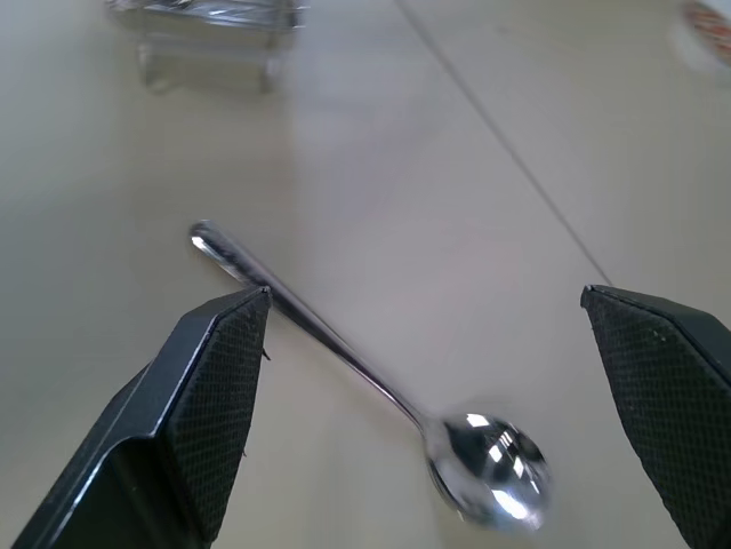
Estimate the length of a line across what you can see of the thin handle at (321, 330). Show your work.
Physical size ≈ 12.1 cm
Edge pixels: (194, 226), (423, 414)
Size in pixels = sqrt((423 - 194)^2 + (414 - 226)^2) = 296 px
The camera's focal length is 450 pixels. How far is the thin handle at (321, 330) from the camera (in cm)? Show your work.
Distance = focal length * physical size / size in pixels = 450 * 12.1 / 296 = 18.4 cm
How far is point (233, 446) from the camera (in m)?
0.077
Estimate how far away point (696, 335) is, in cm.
7.1
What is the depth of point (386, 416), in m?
0.175
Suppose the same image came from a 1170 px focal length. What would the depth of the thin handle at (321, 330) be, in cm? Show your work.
Distance = focal length * physical size / size in pixels = 1170 * 12.1 / 296 = 47.8 cm
